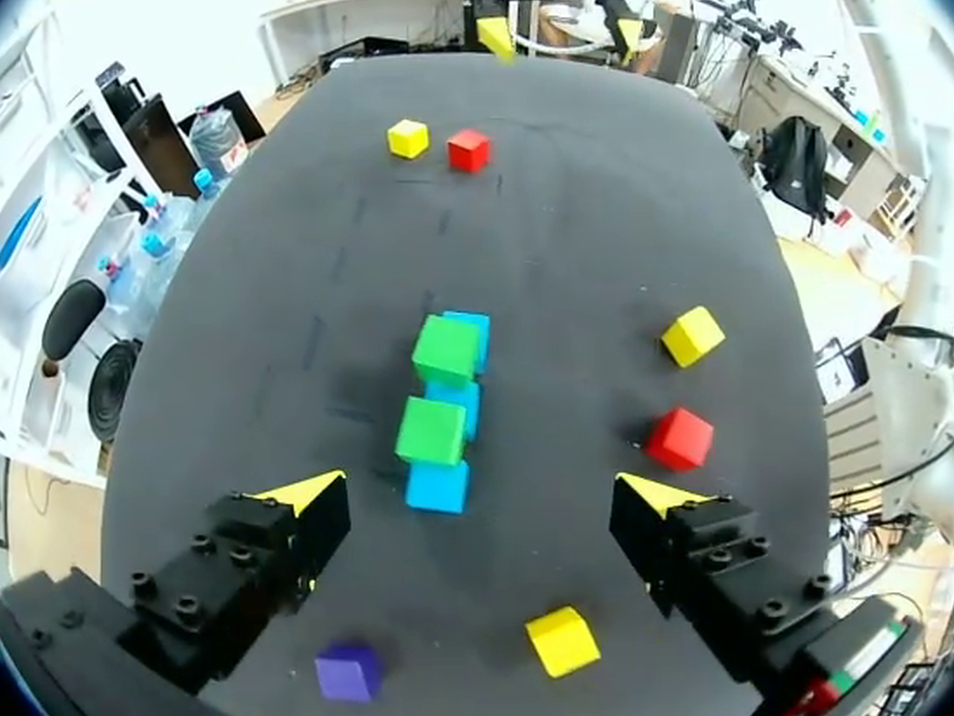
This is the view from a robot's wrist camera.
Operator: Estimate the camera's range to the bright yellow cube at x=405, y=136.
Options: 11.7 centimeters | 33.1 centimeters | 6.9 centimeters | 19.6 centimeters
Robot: 33.1 centimeters
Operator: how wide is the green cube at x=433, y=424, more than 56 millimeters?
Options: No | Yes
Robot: No
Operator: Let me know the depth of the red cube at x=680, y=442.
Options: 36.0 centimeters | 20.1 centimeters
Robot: 20.1 centimeters
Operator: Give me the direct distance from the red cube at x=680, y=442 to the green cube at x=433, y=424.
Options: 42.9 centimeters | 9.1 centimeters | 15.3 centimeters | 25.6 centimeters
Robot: 15.3 centimeters
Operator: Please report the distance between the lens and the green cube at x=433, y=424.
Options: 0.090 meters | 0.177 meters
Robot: 0.177 meters
